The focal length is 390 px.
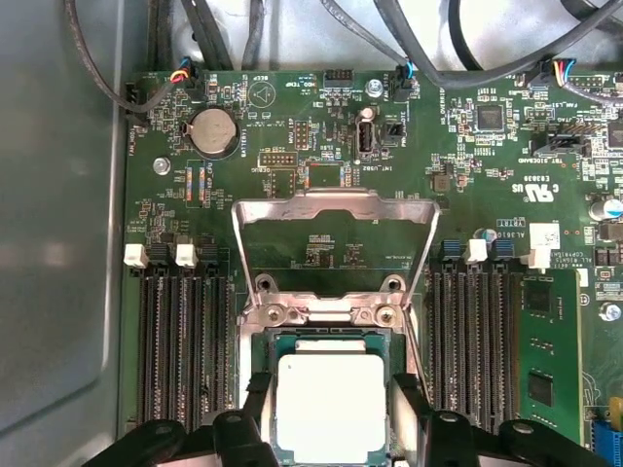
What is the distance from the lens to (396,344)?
164mm

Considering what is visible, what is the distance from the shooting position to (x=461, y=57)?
0.590 ft

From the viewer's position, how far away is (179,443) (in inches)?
3.91

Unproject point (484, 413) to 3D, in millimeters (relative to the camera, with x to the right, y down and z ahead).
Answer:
(73, 73, 160)

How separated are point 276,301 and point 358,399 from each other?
0.166 ft

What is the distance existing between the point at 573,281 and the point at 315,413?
0.106 m

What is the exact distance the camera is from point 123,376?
0.164 metres

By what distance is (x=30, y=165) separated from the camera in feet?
0.387

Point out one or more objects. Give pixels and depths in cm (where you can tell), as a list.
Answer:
- cpu cover (336, 206)
- green memory module (545, 365): 14.3 cm

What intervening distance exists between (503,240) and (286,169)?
0.096 m

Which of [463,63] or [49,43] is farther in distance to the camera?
[463,63]

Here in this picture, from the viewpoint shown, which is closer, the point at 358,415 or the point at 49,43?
the point at 49,43

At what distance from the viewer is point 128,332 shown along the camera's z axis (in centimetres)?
16.5

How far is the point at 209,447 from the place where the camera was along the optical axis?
0.100 m

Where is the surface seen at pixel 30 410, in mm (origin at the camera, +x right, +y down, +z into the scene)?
(-86, 53, 118)

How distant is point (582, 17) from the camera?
16.5cm

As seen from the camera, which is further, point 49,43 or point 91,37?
point 91,37

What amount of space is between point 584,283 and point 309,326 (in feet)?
0.397
